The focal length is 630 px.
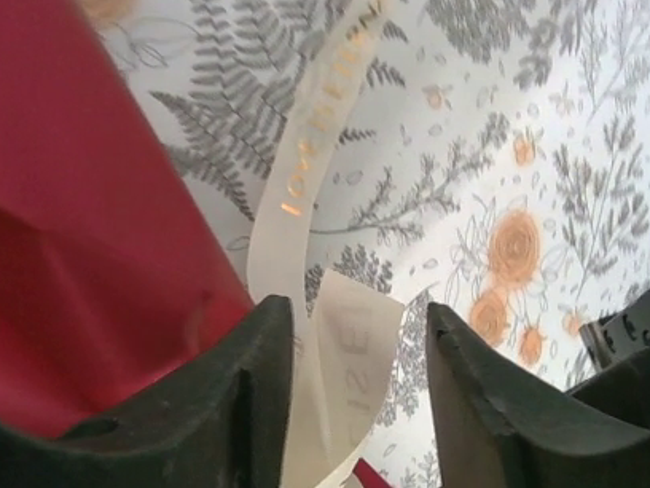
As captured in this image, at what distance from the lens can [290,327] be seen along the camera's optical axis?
0.143 metres

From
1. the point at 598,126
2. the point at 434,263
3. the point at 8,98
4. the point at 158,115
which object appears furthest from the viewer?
the point at 598,126

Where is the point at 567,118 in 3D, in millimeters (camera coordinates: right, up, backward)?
(137, 70, -343)

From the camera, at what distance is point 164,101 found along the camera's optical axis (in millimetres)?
223

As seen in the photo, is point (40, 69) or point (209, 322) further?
point (209, 322)

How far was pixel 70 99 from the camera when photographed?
156 millimetres

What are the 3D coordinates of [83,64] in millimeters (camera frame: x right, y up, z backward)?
(-61, 45, -158)

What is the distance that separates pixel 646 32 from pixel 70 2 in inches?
13.90

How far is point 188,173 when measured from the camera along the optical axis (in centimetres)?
23.0

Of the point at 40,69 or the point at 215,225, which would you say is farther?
the point at 215,225

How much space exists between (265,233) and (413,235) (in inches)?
3.00

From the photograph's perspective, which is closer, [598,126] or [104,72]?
[104,72]

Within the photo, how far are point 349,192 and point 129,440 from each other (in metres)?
0.206

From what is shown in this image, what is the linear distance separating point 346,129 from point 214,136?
6.0 centimetres

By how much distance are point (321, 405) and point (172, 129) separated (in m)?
0.115

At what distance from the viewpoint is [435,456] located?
305 millimetres

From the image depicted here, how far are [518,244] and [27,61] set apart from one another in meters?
0.253

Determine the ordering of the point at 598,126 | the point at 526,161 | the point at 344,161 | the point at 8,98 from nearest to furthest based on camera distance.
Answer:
the point at 8,98 → the point at 344,161 → the point at 526,161 → the point at 598,126

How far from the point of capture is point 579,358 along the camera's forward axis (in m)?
0.363

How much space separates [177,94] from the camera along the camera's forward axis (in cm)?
22.6

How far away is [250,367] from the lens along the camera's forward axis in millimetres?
101

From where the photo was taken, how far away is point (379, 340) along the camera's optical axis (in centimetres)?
17.2

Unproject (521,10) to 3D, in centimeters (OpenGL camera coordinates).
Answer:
(10.3, 12.2, -31.8)
